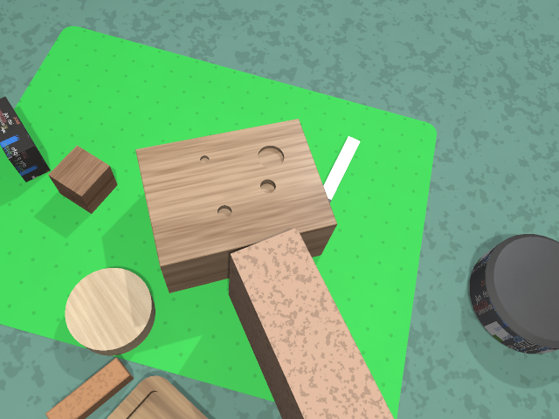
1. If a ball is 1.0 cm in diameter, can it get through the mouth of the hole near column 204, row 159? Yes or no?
No
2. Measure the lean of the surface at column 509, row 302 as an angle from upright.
90°
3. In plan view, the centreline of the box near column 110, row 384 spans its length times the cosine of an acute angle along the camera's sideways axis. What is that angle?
42°
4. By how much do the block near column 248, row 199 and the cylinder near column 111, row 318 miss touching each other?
1.2 cm
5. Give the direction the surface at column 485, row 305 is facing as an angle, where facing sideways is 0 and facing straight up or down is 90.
0°
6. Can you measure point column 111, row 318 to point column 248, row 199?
12.0 cm
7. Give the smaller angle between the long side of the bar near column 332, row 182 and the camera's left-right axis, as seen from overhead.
64°
